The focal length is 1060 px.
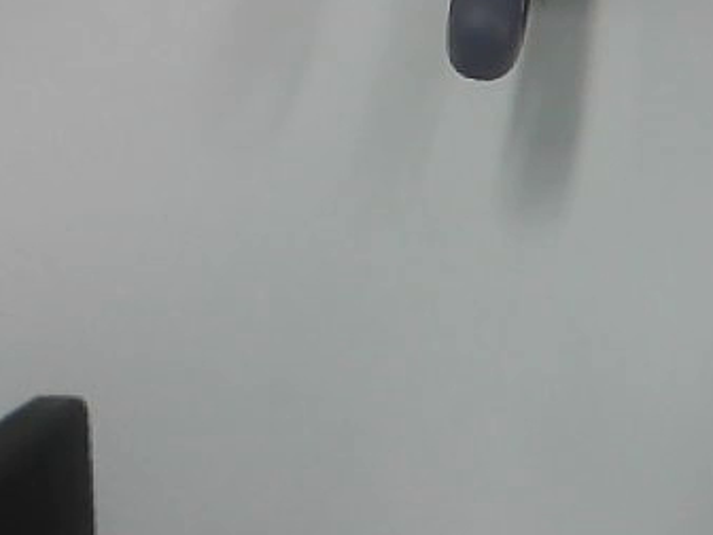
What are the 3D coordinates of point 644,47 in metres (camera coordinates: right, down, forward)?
(0.140, -0.107, 0.504)

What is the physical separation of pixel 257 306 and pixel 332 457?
0.227 ft

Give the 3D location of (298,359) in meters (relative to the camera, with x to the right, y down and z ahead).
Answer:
(-0.022, 0.035, 0.407)

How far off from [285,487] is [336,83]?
0.19 m

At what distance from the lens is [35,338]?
0.41 meters

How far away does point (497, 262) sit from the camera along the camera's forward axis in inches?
17.00

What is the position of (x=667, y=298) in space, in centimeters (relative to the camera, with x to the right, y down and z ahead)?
(12.6, 1.3, 42.3)

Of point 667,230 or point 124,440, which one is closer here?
point 124,440

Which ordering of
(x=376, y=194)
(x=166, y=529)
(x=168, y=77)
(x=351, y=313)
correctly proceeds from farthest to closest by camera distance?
(x=168, y=77), (x=376, y=194), (x=351, y=313), (x=166, y=529)

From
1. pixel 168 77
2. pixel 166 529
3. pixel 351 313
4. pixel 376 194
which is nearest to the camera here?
pixel 166 529

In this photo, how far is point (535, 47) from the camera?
0.50 metres

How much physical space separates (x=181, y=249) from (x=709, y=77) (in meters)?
0.26

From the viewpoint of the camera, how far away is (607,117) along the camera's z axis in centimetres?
47.8

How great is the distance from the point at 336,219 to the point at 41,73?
155 mm

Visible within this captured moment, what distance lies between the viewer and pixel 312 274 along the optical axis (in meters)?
0.43

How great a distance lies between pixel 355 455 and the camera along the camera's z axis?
0.39 meters

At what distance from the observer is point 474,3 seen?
0.35m

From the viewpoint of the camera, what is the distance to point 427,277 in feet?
1.40

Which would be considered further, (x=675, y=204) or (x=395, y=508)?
(x=675, y=204)

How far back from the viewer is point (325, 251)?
434 mm

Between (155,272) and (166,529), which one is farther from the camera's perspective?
(155,272)

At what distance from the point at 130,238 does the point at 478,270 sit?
0.14 meters
